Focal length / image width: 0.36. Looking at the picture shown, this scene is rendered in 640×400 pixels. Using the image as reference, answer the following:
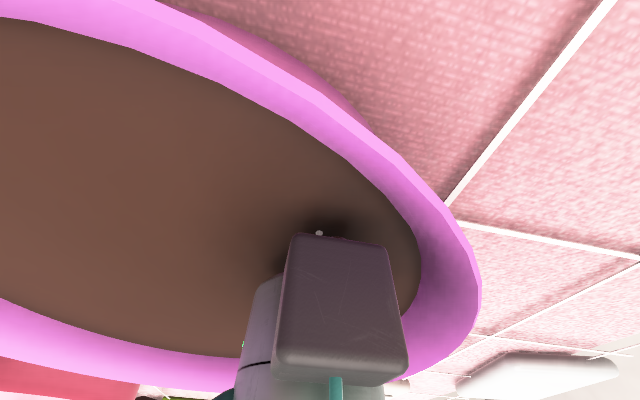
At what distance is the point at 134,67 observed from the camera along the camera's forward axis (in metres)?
0.061

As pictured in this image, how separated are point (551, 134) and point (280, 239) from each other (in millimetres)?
130

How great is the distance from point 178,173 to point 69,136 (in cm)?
3.2

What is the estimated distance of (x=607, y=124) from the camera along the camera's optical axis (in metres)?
0.107

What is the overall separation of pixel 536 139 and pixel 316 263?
11.9cm

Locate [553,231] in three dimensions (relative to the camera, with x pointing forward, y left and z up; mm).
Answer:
(154, -147, -20)

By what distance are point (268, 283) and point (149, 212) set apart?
0.055 m

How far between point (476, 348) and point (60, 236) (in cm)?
40.4

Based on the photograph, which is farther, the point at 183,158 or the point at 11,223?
the point at 11,223

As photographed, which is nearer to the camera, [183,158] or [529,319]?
[183,158]

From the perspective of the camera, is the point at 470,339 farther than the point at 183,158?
Yes

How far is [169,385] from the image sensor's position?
21.6cm

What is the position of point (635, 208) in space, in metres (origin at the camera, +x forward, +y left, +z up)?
(0.138, -0.178, -0.005)

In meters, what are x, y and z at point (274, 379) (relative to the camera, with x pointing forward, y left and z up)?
(0.069, 0.013, -0.051)

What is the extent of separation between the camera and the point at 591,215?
5.65 inches

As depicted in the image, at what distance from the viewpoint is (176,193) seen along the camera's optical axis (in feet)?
0.294

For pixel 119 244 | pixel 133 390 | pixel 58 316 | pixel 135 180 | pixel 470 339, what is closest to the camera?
pixel 135 180

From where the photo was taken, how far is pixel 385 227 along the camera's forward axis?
9.7 centimetres

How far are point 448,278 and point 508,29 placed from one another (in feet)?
0.294

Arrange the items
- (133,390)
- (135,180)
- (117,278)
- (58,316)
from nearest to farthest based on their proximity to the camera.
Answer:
(135,180) → (117,278) → (58,316) → (133,390)

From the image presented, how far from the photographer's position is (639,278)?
0.185 metres

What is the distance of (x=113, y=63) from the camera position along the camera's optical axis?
6.0 cm

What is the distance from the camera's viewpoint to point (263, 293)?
9.3 centimetres
